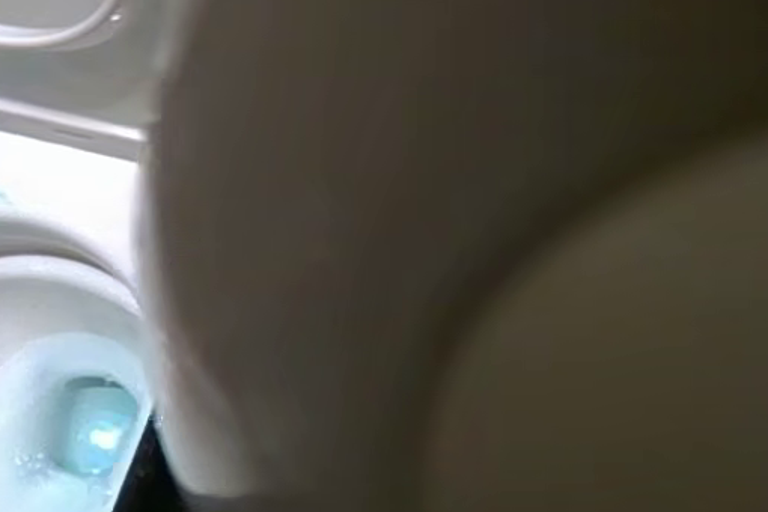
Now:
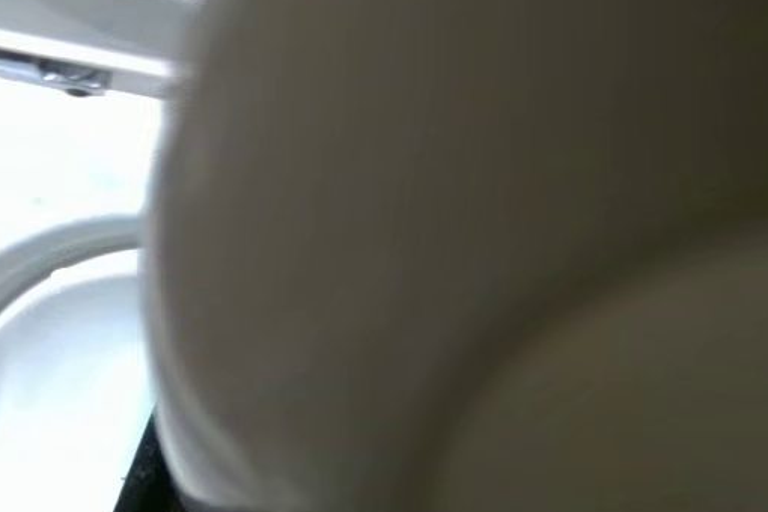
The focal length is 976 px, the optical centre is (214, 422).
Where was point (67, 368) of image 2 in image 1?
out of view
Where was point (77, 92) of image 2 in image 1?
out of view
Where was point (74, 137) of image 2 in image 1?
out of view
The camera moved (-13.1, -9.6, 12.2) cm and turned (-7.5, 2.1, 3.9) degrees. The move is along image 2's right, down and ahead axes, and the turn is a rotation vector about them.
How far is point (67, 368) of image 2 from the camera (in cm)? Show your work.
Same point in image 1: out of view, so can't triangulate
Depth by eye ≈ 58.0 cm
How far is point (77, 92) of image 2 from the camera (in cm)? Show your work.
Same point in image 1: out of view, so can't triangulate
Depth by eye ≈ 45.5 cm
